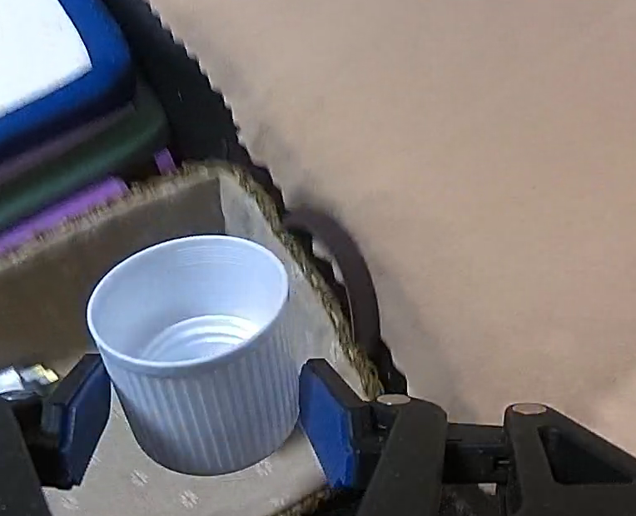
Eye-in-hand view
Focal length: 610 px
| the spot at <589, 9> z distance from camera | 28cm. |
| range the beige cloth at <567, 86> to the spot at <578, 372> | 13cm. |
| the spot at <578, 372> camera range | 22cm. |
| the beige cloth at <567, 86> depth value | 26cm. |
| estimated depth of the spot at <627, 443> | 20cm. |
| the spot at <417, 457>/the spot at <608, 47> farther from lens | The spot at <608, 47>. |
